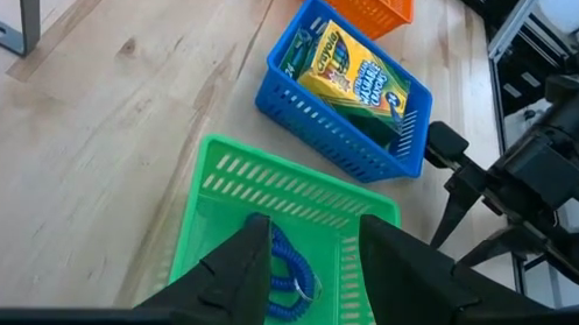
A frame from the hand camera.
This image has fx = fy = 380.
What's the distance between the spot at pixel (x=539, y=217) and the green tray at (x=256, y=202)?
22.6 centimeters
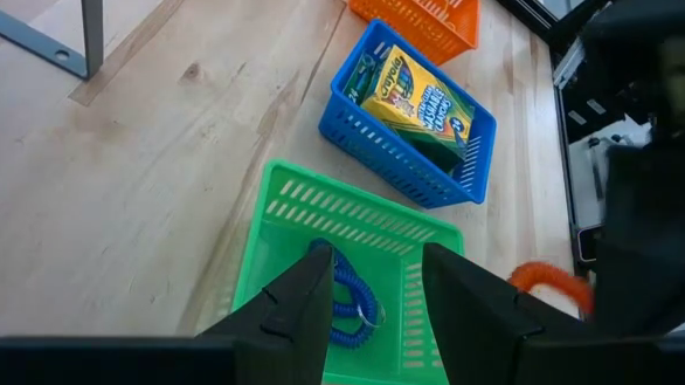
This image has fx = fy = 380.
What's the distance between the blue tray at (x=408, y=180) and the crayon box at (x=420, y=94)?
7.4 centimeters
